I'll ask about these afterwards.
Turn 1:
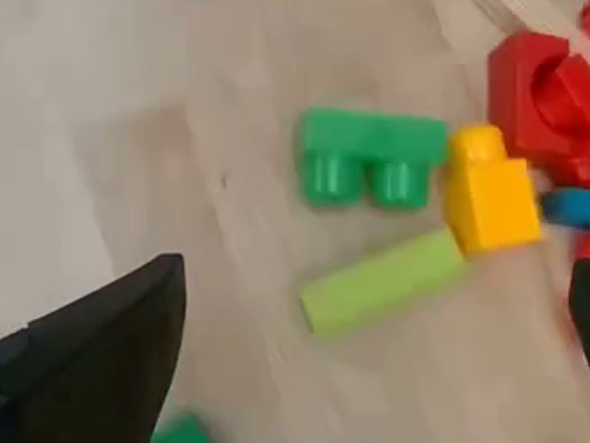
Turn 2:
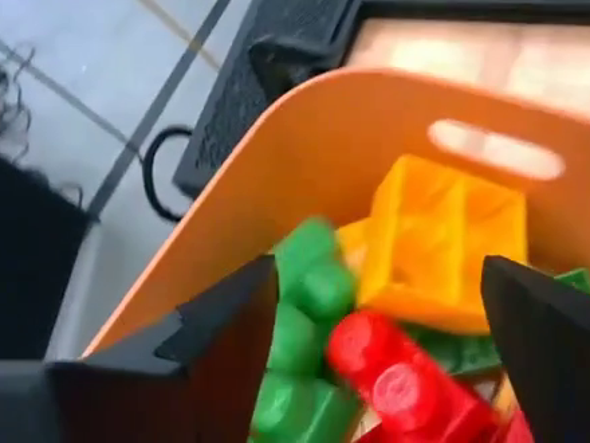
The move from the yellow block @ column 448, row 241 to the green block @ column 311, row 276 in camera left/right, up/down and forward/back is 0.060 m to the left, 0.016 m down and 0.005 m forward.
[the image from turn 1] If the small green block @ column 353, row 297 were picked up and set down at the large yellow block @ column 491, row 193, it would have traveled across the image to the right.
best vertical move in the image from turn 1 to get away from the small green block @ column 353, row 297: up
